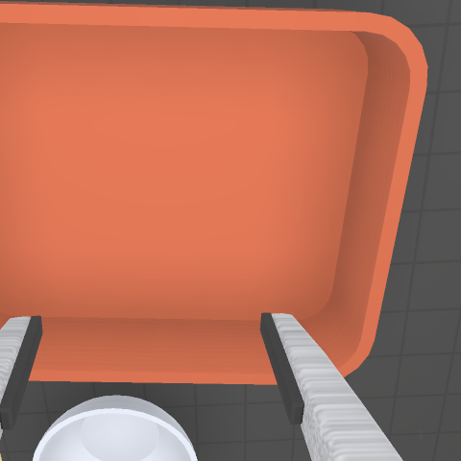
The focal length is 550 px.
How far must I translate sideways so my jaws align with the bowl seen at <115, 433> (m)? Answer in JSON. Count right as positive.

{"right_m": -0.021}

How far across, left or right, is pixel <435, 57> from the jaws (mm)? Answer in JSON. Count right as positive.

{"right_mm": 119}

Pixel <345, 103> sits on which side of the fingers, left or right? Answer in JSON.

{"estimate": "right"}

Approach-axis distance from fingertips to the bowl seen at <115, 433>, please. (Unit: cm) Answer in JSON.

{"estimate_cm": 12.5}

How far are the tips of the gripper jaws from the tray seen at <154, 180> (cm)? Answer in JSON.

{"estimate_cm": 12.8}

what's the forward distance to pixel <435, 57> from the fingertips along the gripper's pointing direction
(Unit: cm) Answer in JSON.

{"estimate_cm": 12.9}

